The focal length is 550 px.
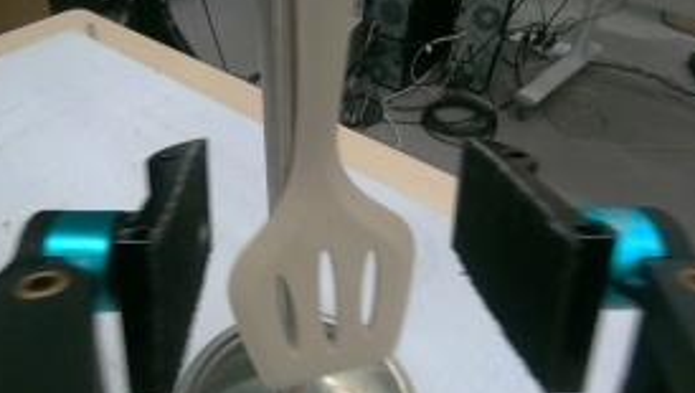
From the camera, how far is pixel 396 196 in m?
0.485

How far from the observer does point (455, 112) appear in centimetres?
174.8

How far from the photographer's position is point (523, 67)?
78.02 inches

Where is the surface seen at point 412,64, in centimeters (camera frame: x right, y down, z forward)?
(20.1, -42.6, 179.3)

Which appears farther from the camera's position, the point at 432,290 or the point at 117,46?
the point at 117,46

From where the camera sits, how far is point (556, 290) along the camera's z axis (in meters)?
0.083

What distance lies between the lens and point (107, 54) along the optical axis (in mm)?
656

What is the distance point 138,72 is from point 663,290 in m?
0.646

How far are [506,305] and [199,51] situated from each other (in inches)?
82.17

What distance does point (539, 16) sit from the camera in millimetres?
2288

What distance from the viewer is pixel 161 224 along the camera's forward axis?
0.078 metres

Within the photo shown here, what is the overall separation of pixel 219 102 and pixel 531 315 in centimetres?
53.9

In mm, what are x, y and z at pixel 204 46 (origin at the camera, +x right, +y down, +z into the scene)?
(-559, -581, 2061)

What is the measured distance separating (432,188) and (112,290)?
0.439 metres

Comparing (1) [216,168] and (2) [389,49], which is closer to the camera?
(1) [216,168]

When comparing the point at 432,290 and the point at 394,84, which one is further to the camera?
the point at 394,84

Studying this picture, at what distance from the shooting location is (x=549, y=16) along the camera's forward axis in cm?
229.1
